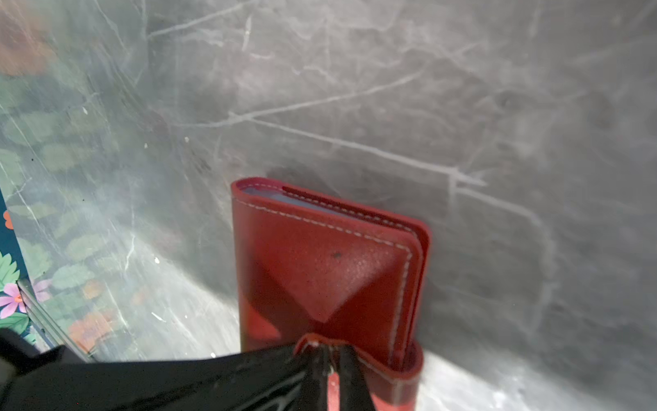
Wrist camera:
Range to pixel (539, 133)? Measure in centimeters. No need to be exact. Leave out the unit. 7
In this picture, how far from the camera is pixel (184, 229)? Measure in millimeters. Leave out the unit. 160
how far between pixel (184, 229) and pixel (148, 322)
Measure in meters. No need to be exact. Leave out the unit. 0.12
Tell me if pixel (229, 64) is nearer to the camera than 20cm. yes
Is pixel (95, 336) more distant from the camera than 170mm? yes
